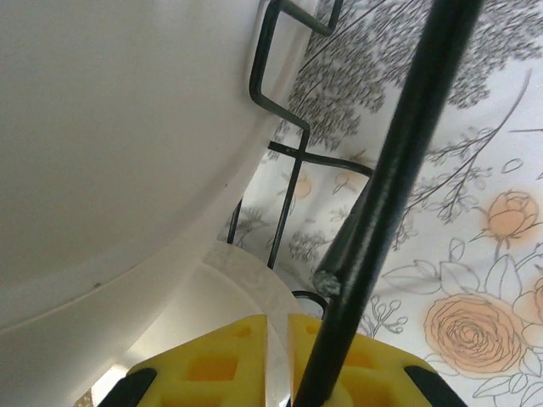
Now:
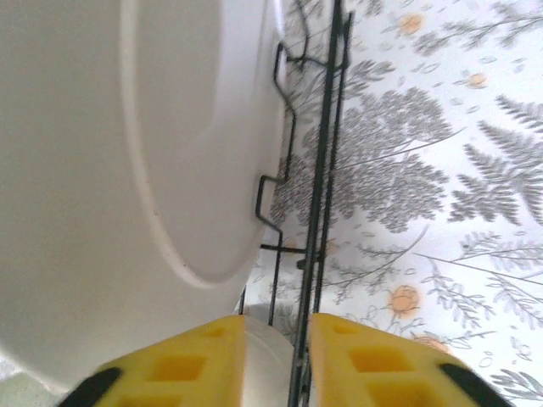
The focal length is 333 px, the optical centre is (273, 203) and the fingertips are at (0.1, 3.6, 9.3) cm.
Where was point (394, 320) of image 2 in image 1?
[500, 252]
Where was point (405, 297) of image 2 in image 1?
[513, 211]
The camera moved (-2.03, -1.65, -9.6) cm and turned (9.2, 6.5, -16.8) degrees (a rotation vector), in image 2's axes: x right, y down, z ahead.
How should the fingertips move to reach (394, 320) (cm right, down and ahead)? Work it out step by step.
Match in image 1: (500, 252)
Lens distortion: small
Corrected for the turn = (500, 252) rotated by (-9.2, -6.5, 16.8) degrees = (428, 361)
Disparity in y = 361 − 320 = 41 px
Pixels from centre = 361 − 203 = 158 px
Depth = (focal length × move down − pixels from centre × move ahead) / disparity = (333 × (-1.65) − 158 × (-9.6)) / 41 = (-549.45 − (-1516.8)) / 41 = 967.35 / 41 = 23.6 cm
Right of the camera = (x − centre x) × depth / focal length = (394 − 273) × 23.6 / 333 = 8.6 cm
Down from the camera = (y − centre y) × depth / focal length = (320 − 203) × 23.6 / 333 = 8.3 cm
From the fingertips = (right, down, depth) − fingertips = (8.6, 8.3, 23.6) − (0.1, 3.6, 9.3) = (8.5, 4.7, 14.3) cm
Between the fingers? no
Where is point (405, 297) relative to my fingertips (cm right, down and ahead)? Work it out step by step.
Match in image 1: (513, 211)
Lens distortion: small
Corrected for the turn = (513, 211) rotated by (-9.2, -6.5, 16.8) degrees = (447, 324)
Disparity in x = 447 − 405 = 42 px
Pixels from centre = 447 − 273 = 174 px
Depth = (focal length × move right − pixels from centre × move ahead) / disparity = (333 × (-2.03) − 174 × (-9.6)) / 42 = (-675.99 − (-1670.4)) / 42 = 994.41 / 42 = 23.7 cm
Right of the camera ≈ 9.5 cm
Down from the camera ≈ 6.8 cm
From the fingertips = (right, down, depth) − fingertips = (9.5, 6.8, 23.7) − (0.1, 3.6, 9.3) = (9.4, 3.2, 14.4) cm
Between the fingers? no
